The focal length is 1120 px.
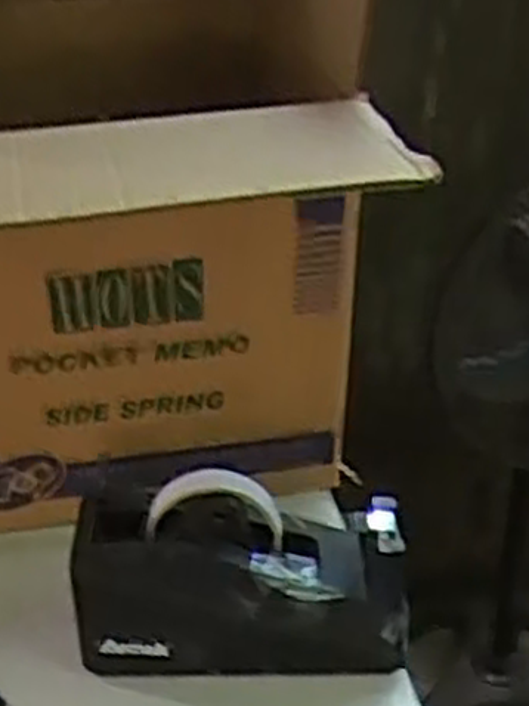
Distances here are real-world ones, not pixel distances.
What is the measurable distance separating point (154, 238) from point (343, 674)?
296 millimetres

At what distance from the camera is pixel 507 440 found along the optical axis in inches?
59.25

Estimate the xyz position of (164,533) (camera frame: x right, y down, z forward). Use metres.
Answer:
(-0.061, 0.110, 0.676)

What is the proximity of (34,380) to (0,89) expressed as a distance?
0.37 m

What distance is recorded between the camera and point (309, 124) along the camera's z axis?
680 millimetres

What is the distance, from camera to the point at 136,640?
66.2 centimetres

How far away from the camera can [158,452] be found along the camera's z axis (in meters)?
0.81

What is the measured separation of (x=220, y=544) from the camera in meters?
0.66

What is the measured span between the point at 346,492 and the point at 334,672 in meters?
0.21

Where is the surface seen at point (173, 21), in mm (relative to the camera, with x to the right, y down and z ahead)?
(-75, -262, 943)

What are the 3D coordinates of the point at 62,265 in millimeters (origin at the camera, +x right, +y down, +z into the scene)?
(-129, -55, 721)

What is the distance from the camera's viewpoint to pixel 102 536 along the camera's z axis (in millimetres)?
666

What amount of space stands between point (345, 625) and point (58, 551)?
0.22 m

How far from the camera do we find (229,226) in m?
0.71

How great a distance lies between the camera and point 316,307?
2.564ft

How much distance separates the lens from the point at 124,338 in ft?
2.49

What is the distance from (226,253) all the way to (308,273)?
6.3cm

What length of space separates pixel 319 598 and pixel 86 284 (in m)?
0.25

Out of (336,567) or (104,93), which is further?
(104,93)

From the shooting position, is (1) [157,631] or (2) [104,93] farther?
(2) [104,93]
